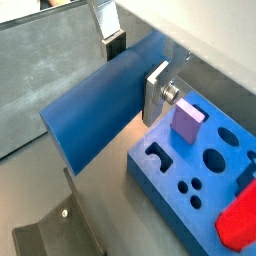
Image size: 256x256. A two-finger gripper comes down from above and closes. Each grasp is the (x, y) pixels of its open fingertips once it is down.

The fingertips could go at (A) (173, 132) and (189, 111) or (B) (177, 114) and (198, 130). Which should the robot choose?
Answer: A

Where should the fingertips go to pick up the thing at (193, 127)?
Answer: [[169, 113], [202, 138]]

